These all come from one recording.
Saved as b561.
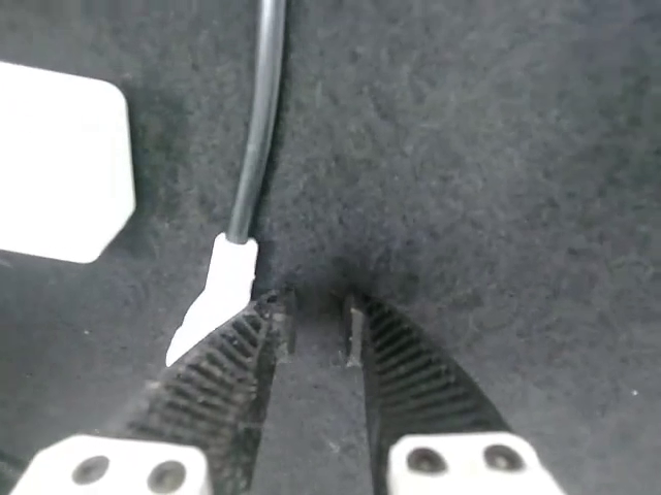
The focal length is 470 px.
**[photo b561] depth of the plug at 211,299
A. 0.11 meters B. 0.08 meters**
A

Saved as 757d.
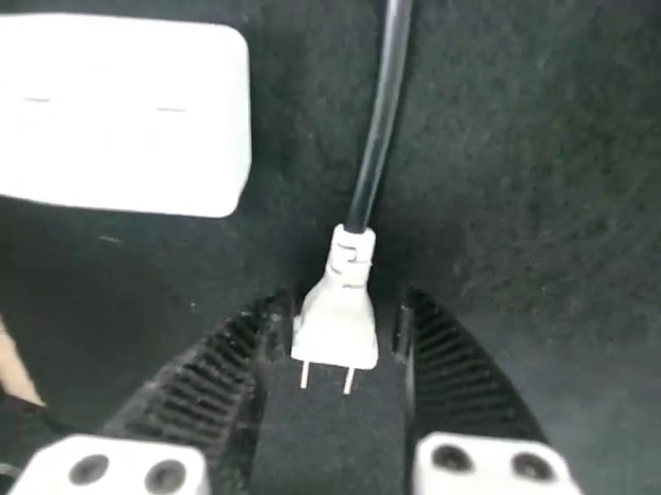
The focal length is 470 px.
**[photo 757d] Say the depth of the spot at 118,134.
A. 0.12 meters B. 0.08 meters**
B

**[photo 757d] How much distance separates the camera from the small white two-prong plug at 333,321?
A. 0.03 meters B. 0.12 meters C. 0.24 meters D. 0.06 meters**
B

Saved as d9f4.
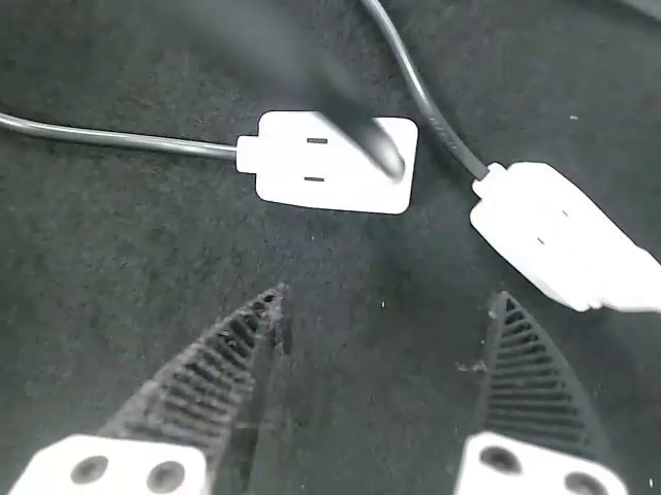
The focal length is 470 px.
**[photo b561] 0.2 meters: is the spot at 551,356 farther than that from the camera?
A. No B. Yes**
A

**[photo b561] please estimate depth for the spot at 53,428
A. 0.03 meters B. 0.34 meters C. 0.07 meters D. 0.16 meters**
D

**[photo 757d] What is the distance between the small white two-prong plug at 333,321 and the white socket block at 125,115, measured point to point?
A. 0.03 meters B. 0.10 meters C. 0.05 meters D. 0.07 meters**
D

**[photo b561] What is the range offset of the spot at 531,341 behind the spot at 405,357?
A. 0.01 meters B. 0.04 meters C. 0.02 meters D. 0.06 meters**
C

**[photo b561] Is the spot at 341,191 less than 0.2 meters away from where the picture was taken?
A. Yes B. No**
A

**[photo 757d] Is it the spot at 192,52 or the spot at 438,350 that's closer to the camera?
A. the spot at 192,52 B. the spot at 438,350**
A

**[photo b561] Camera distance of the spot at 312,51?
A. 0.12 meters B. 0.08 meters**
B

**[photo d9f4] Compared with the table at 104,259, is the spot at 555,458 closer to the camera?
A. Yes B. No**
A

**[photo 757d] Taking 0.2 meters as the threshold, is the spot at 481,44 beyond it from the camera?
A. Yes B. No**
B

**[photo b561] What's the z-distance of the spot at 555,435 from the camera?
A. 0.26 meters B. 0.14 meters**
B

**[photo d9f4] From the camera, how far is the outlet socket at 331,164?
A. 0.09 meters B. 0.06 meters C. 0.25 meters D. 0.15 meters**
D

